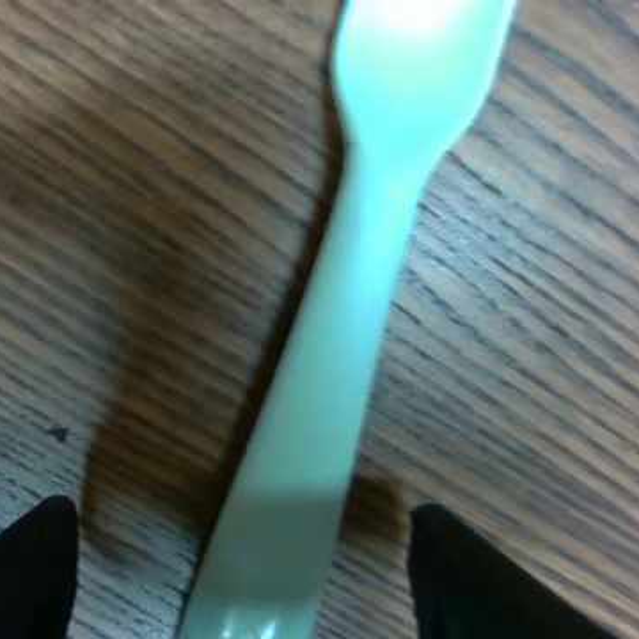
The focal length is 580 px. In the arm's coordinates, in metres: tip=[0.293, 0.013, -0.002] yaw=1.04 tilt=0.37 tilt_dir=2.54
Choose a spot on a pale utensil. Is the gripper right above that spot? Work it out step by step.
Pale utensil: at (418, 47)
Going straight down, the gripper lands at: (243, 515)
Gap right in the picture ≈ 0.028 m
Gap up in the picture ≈ 0.078 m
Picture right, in the arm's axes = (cos(yaw), sin(yaw)) = (cos(1.04), sin(1.04)) = (0.506, 0.862)
Picture up, in the arm's axes = (-sin(yaw), cos(yaw)) = (-0.862, 0.506)
Move = gap right × picture right + gap up × picture up = 0.028 × (0.506, 0.862) + 0.078 × (-0.862, 0.506) = (-0.053, 0.064) m
New position = tip + move = (0.293, 0.013) + (-0.053, 0.064) = (0.240, 0.077) m
Length of the move = √((-0.053)² + 0.064²) = 0.083 m
Lined up (within 0.02 m)? 0.083 ≥ 0.02, so no
